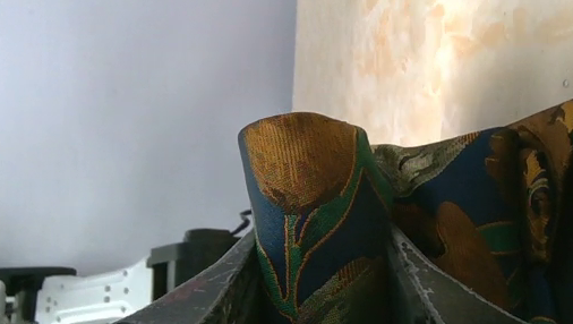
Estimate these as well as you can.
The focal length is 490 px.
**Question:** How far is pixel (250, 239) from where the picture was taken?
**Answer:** approximately 12.4 cm

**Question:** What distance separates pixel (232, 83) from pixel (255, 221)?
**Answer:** approximately 61.0 cm

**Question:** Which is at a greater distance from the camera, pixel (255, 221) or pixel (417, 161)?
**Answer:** pixel (417, 161)

